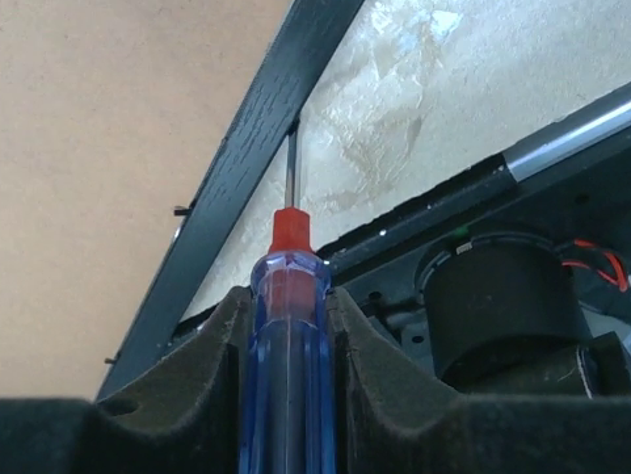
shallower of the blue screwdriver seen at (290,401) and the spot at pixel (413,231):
blue screwdriver seen at (290,401)
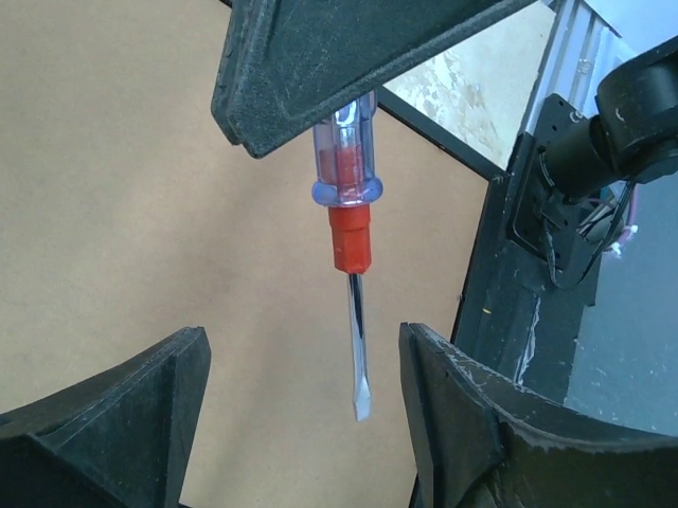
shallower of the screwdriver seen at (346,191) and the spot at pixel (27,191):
screwdriver seen at (346,191)
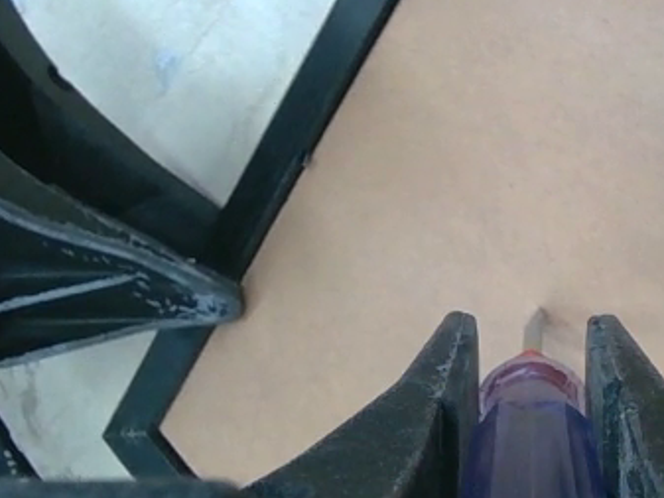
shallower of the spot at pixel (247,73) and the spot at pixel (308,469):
spot at pixel (308,469)
